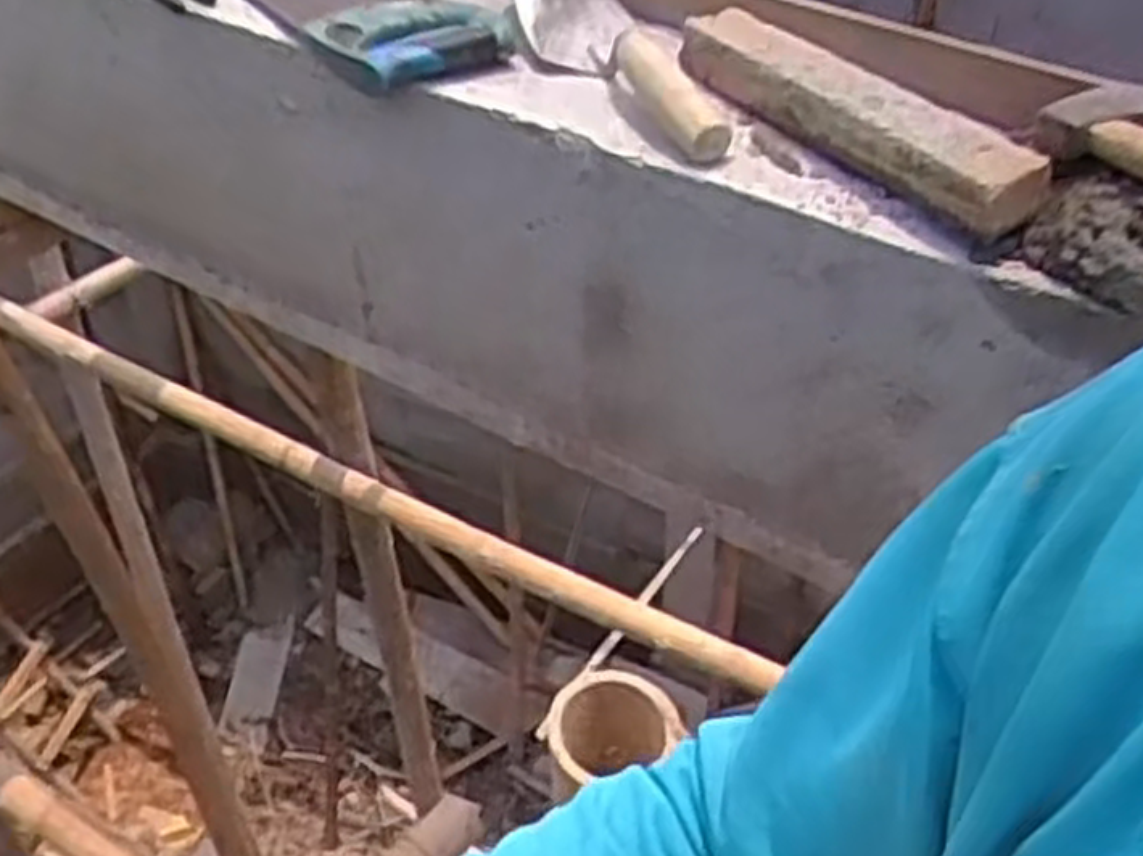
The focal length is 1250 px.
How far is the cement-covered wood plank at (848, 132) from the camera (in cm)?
87.5
